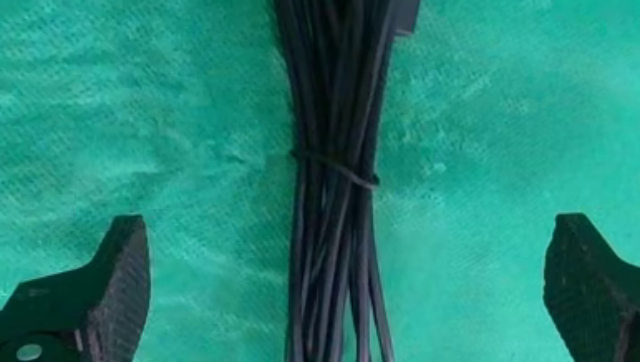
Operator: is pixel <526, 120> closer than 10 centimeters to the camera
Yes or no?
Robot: No
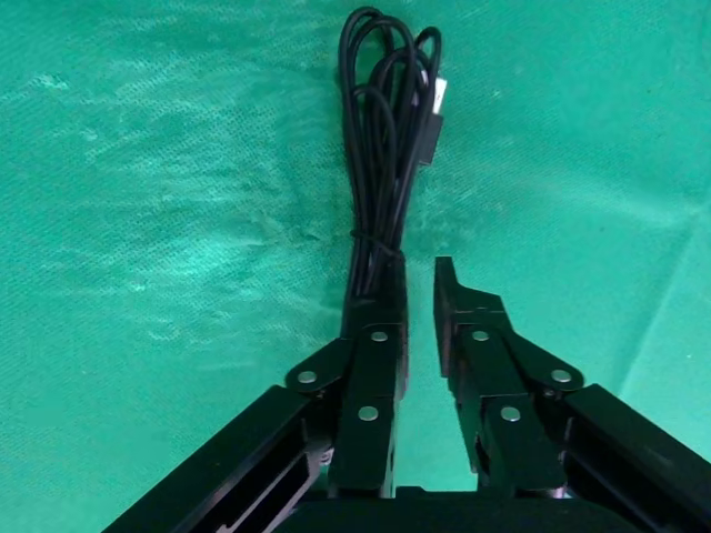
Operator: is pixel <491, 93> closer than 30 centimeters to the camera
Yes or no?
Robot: Yes
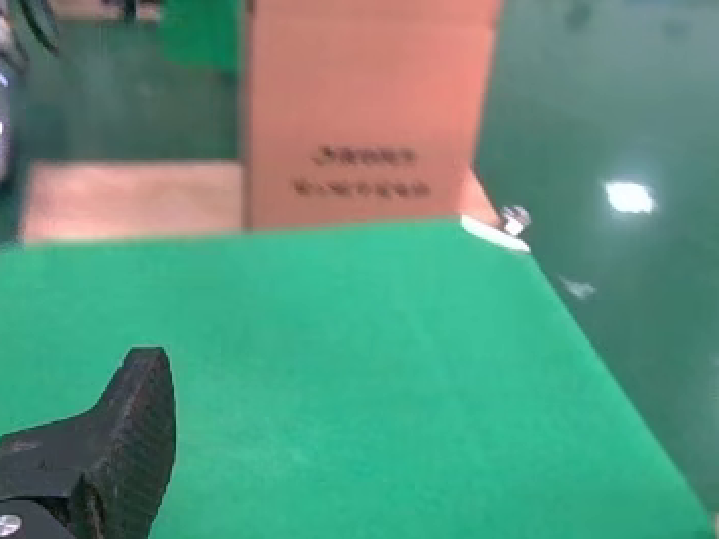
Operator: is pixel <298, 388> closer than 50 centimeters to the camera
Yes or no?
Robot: No
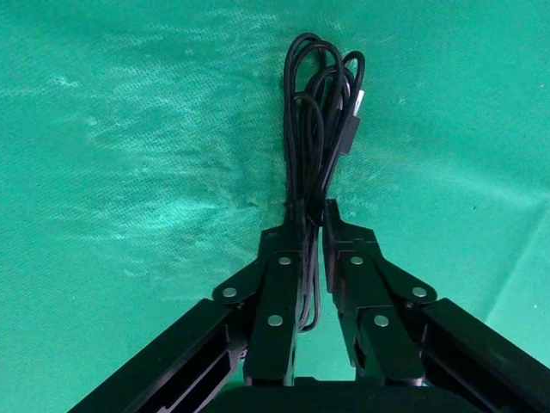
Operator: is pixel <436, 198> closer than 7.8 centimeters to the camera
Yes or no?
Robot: No
